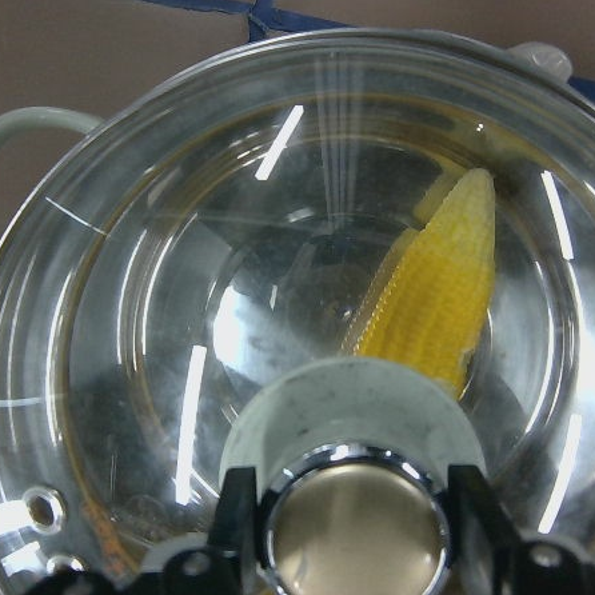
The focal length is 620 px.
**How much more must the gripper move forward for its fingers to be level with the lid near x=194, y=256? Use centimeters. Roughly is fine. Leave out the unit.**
9

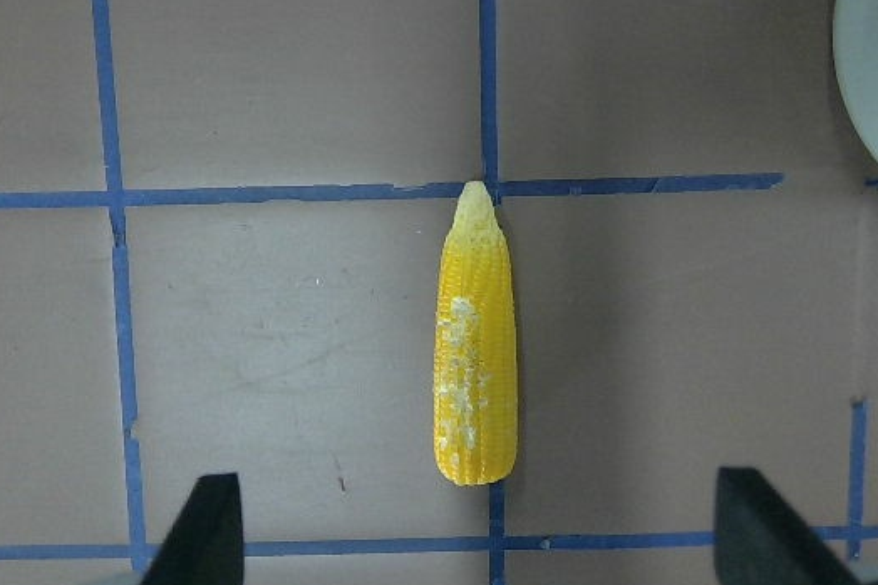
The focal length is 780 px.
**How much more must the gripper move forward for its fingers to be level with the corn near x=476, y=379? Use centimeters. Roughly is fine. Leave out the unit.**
31

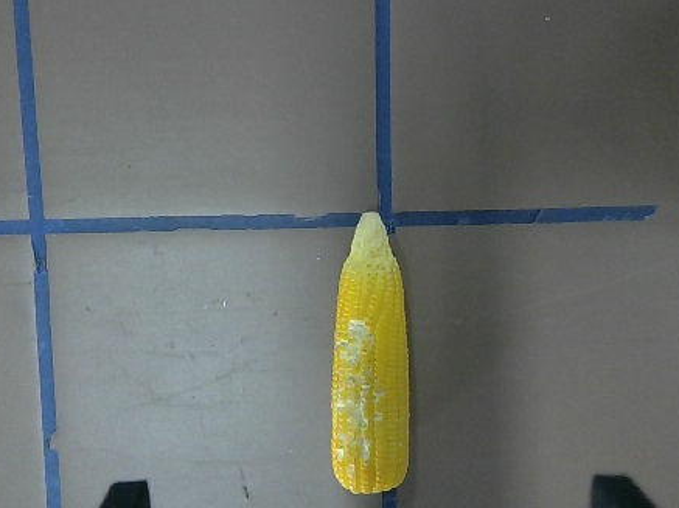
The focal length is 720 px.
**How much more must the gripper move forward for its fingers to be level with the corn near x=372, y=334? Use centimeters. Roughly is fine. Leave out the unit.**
31

